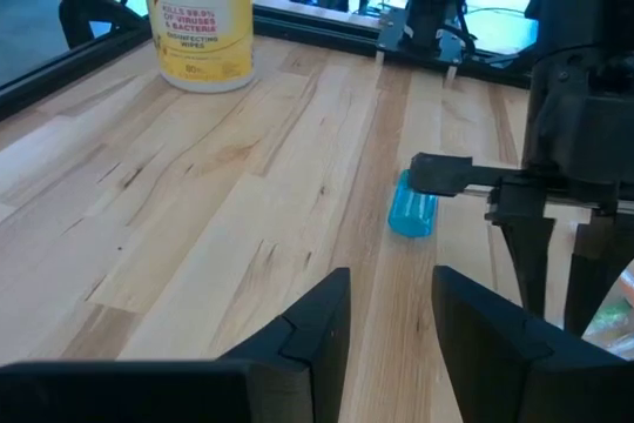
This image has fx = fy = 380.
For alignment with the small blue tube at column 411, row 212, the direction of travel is right.
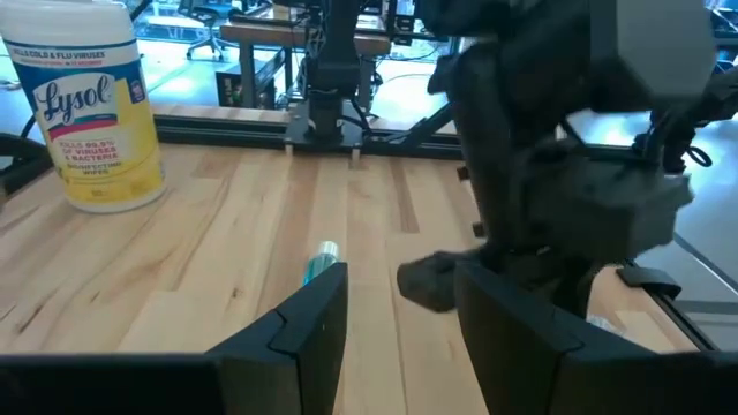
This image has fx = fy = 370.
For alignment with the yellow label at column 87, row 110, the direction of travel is left.
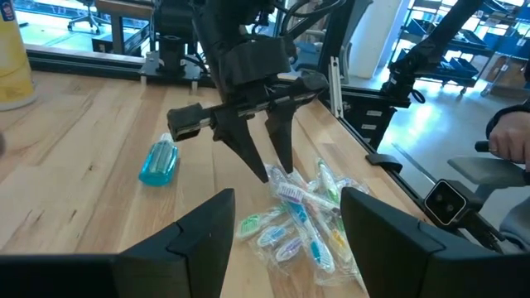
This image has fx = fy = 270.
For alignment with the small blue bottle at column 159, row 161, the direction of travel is left.
